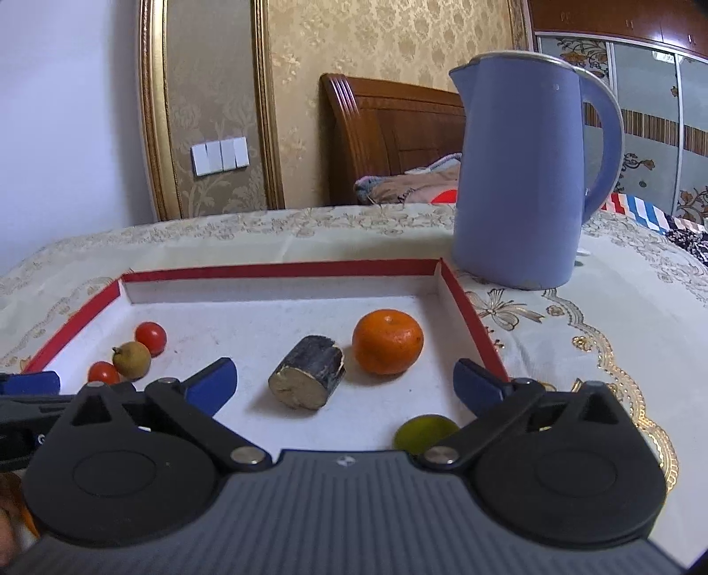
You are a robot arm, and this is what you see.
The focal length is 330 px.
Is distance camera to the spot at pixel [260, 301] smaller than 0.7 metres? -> Yes
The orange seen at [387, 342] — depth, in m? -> Its depth is about 0.190 metres.
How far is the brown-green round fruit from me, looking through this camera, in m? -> Roughly 0.192 metres.
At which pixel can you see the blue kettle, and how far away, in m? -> [527, 177], 0.262 metres
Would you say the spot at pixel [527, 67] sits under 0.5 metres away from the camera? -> Yes
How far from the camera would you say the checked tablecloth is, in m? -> There isn't a checked tablecloth in this view.
